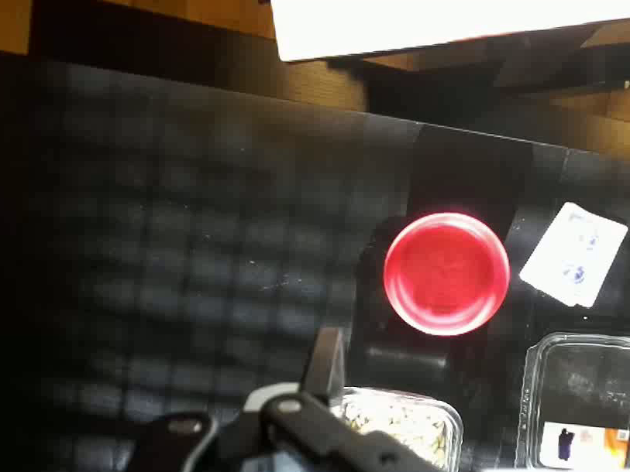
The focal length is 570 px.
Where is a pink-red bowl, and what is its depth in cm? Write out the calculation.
Location: (445, 275)
Edges: (383, 274), (510, 274)
Apparent size = 510 - 383 = 127 px
Physical size: about 12.8 cm
Depth = focal length * physical size / apparent size = 570 * 12.8 / 127 = 57.4 cm
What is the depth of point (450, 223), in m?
0.58
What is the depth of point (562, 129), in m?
0.64
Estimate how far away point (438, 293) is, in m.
0.60
